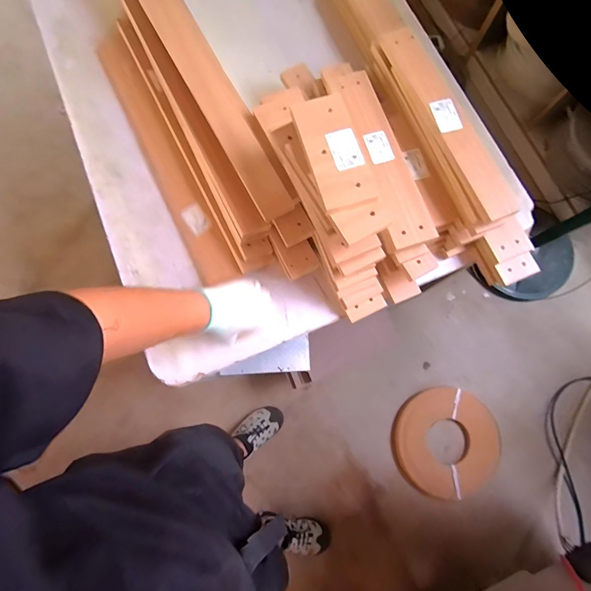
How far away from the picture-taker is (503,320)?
1.37m

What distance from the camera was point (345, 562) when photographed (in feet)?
4.28

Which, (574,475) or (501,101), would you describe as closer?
(574,475)

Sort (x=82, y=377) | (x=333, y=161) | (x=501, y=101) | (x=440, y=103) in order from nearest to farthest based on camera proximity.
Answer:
1. (x=82, y=377)
2. (x=333, y=161)
3. (x=440, y=103)
4. (x=501, y=101)

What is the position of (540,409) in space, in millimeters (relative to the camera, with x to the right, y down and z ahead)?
(986, 457, 1370)

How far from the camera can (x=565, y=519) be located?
1214 mm

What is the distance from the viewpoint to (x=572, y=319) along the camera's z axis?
1352mm

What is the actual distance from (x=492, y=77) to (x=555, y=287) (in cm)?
97.0

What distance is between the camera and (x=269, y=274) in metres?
0.69

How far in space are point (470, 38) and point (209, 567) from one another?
2.10 meters

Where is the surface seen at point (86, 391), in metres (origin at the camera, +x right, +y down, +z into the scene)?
(-0.182, 0.083, 0.297)

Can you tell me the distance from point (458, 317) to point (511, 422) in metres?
0.47

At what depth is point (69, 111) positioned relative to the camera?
0.77 meters

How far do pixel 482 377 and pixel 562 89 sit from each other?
1151 millimetres

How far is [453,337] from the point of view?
1367 millimetres

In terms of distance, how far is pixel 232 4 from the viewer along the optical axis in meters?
0.85

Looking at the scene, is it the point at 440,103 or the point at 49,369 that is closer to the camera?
the point at 49,369

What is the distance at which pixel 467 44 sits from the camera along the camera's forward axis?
156.0 cm

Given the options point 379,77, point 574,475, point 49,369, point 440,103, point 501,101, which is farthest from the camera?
point 501,101

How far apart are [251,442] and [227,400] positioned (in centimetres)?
17.8

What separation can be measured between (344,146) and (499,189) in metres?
0.28

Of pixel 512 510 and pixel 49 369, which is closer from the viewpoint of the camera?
pixel 49 369

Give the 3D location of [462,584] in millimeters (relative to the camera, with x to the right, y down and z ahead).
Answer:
(593, 1026, 1211)
